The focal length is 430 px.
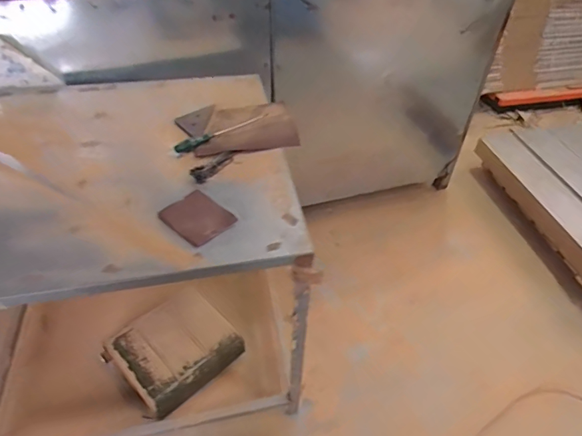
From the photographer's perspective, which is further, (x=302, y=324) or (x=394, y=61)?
(x=394, y=61)

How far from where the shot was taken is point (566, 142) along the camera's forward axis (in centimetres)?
244.3

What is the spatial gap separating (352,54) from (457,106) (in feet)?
1.945

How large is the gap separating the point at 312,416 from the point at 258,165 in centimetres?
99.6

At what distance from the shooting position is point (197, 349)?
1.682 metres

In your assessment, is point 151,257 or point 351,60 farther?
point 351,60

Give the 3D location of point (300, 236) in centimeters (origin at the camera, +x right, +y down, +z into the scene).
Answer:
(2.1, 4.0, 92.8)

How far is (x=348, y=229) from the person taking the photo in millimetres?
2116

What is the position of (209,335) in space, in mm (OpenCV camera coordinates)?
(-321, 465, 1692)

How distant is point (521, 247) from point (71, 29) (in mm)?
2133

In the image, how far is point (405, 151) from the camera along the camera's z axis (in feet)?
6.690

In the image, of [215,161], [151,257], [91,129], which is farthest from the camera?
[91,129]

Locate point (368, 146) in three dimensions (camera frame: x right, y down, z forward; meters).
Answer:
(0.361, -0.334, 1.981)

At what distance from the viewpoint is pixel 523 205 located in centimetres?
223.3

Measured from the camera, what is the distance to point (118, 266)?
846 millimetres

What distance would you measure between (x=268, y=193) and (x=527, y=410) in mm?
1315

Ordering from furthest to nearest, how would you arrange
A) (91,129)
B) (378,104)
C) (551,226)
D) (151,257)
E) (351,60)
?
1. (551,226)
2. (378,104)
3. (351,60)
4. (91,129)
5. (151,257)

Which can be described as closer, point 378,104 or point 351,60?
point 351,60

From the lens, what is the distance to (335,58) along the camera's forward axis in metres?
1.633

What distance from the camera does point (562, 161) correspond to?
2363mm

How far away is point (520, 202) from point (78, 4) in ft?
7.099

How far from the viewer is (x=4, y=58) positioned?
4.149 ft

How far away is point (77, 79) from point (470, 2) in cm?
140.3
